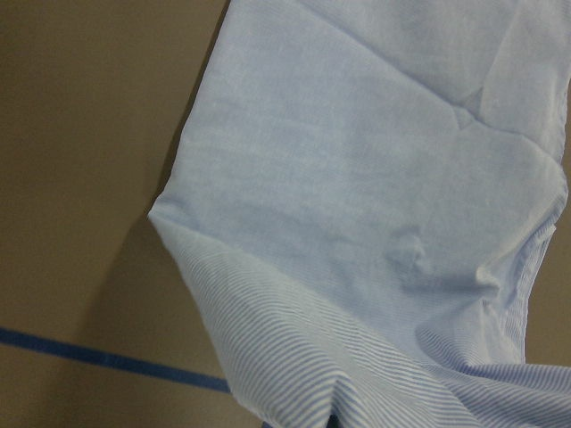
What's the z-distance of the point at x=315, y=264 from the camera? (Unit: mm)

Around 315 millimetres.

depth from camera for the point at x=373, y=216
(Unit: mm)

I'd estimate 329 millimetres.

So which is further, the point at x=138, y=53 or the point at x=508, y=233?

The point at x=508, y=233 lies farther out.

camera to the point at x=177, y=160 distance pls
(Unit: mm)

It's about 286 millimetres away.

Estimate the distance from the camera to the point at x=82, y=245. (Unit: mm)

Roughly 282 millimetres from the viewpoint.

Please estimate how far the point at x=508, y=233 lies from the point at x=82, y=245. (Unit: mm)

354 millimetres or so.

